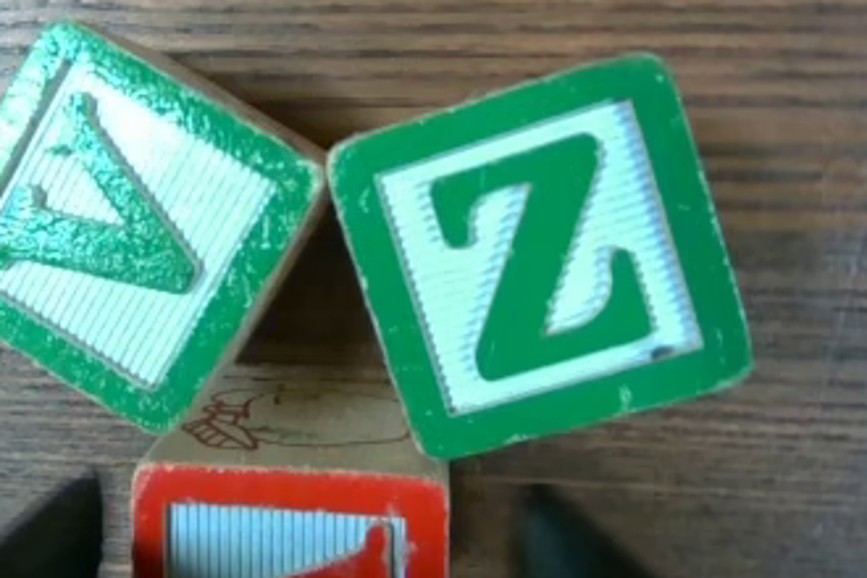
Find the true width of the cube @ (524,208). In inches, please. Digits only. Answer: 1.2
The cube @ (524,208) — depth? In inches, please. Digits only. Answer: 2.9
